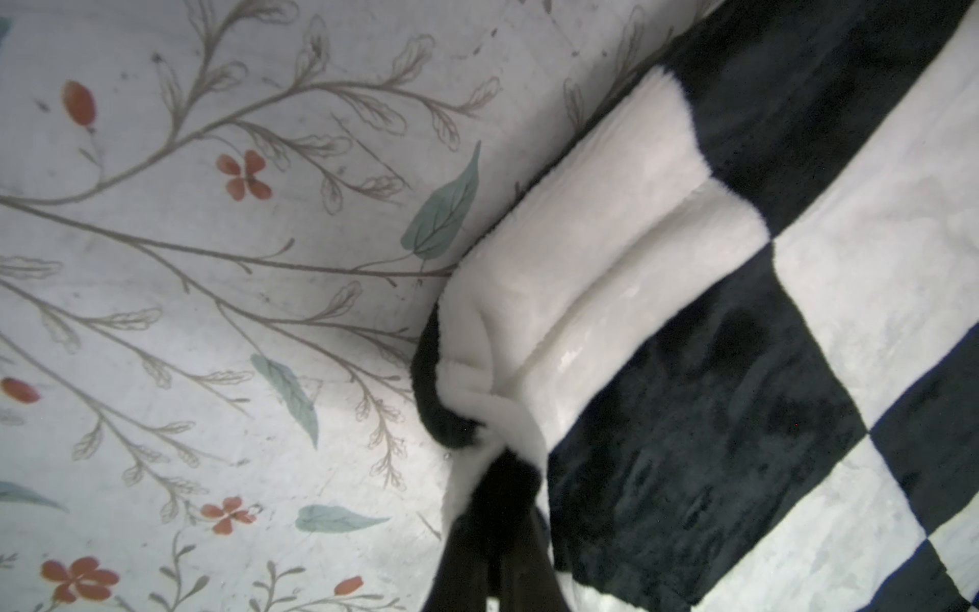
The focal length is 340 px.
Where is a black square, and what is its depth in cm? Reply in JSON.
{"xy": [722, 424], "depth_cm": 15.1}
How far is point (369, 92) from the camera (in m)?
0.089
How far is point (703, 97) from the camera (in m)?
0.099
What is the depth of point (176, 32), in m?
0.077
